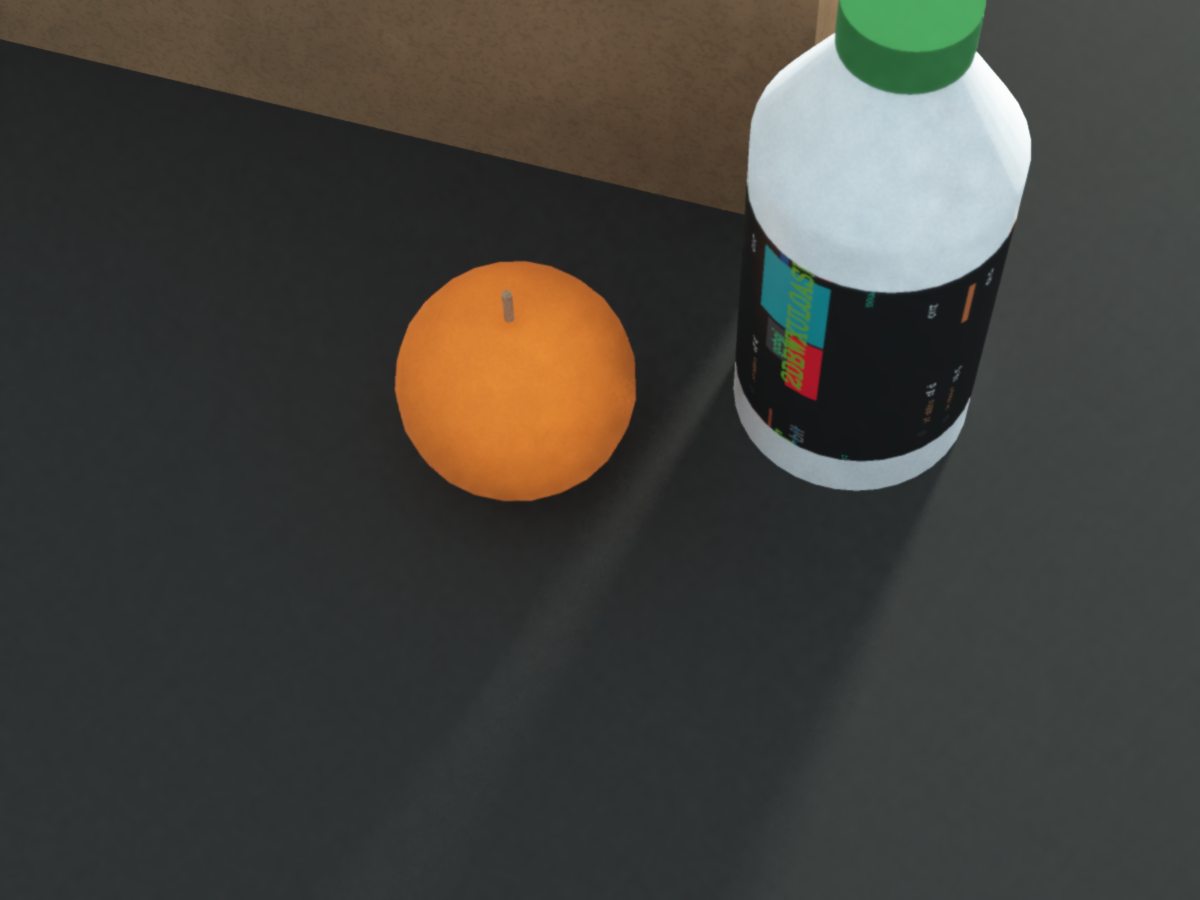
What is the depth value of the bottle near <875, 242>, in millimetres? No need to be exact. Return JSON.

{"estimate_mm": 433}

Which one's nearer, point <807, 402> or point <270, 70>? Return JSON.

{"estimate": "point <807, 402>"}

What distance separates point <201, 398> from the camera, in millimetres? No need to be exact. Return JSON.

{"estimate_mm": 542}

